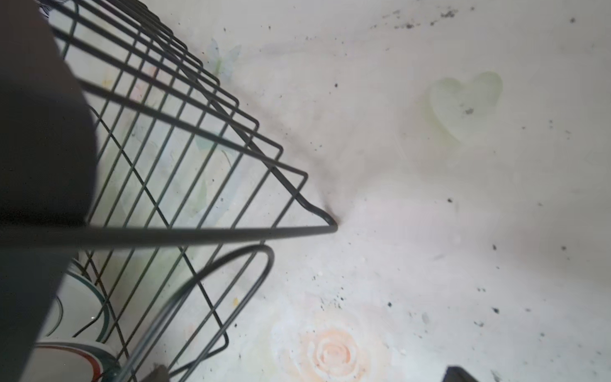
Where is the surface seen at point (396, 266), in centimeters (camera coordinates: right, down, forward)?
(5.2, 4.1, 15.6)

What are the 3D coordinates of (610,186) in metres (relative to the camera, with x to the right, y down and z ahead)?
(0.130, -0.001, 0.119)

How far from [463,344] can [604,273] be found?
6.4 centimetres

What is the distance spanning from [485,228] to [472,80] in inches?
2.86

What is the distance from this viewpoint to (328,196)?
7.25 inches

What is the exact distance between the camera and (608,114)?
124mm

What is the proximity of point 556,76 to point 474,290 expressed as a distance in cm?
10.1

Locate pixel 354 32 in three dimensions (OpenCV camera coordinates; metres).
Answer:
(0.031, -0.094, 0.192)

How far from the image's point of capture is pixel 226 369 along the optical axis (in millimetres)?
208

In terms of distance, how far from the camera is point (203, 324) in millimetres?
225

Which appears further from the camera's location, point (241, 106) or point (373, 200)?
point (241, 106)

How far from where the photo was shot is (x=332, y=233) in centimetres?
17.9

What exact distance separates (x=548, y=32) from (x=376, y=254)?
0.13 metres

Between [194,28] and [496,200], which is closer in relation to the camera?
[496,200]

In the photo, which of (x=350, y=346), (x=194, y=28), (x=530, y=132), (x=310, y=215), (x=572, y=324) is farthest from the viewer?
(x=194, y=28)

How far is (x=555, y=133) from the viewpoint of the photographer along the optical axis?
0.432 feet

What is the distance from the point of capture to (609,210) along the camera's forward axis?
0.386 feet

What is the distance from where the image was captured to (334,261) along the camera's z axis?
6.87 inches

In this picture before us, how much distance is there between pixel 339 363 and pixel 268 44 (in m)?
0.22

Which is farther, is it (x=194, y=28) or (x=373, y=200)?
(x=194, y=28)

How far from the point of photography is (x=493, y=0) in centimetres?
15.4

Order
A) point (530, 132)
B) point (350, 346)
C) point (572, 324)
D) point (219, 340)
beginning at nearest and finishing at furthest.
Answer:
point (572, 324) → point (530, 132) → point (350, 346) → point (219, 340)
